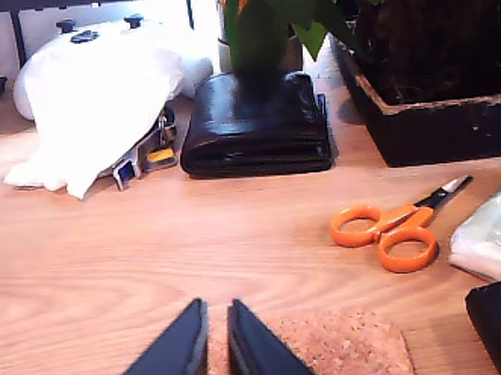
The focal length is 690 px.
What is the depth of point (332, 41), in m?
0.56
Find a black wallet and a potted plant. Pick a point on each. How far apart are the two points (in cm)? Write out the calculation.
Black wallet: pixel (256, 130), depth ≈ 42.3 cm
Potted plant: pixel (460, 99), depth ≈ 38.6 cm
Offset across the image ≈ 11.2 cm
Depth offset = 42.3 - 38.6 = 3.7 cm
Distance = sqrt(offset across the image^2 + depth offset^2) = sqrt(11.2^2 + 3.7^2) = 11.8 cm
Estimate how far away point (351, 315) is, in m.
0.31
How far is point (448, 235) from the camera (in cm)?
35.3
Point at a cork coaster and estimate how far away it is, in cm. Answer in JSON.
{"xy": [354, 374], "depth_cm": 27.6}
